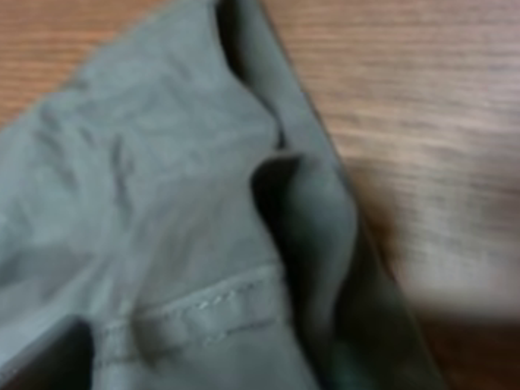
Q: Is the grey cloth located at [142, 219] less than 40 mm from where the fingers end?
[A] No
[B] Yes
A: [A]
